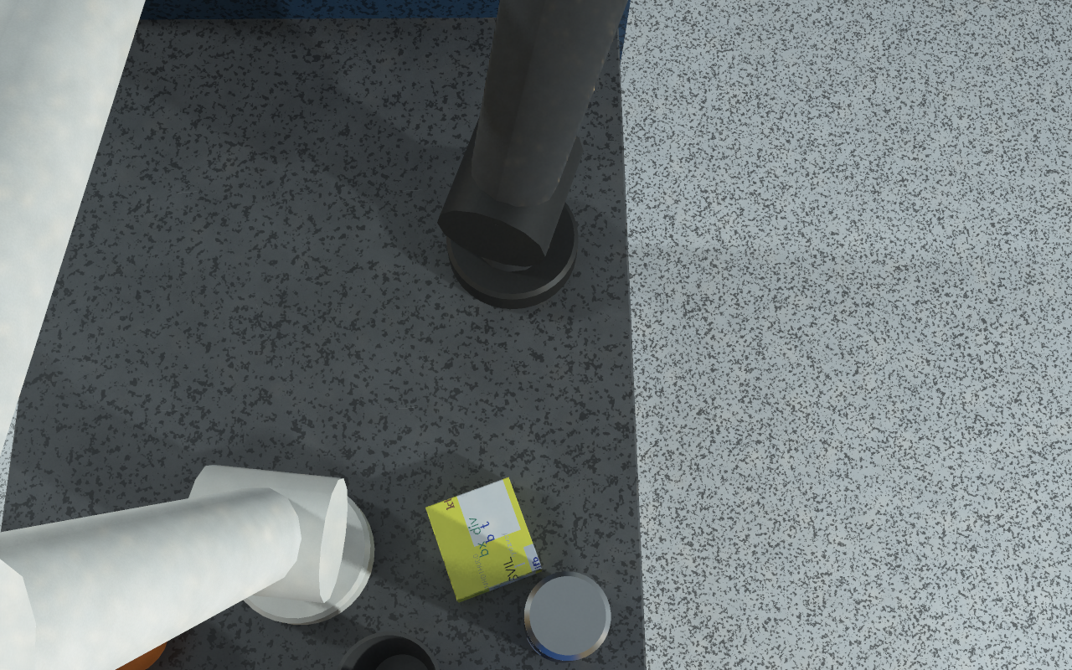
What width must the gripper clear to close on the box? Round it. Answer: 8 centimeters.
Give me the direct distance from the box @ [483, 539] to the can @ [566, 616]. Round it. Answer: 14 centimeters.
